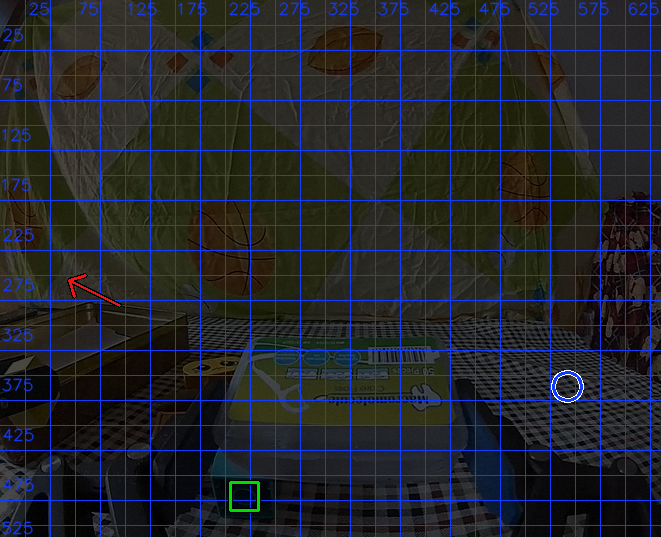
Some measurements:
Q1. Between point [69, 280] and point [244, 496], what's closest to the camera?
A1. Point [244, 496].

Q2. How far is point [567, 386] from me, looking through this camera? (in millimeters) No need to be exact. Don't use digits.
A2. Two hundred eighty-five millimetres.

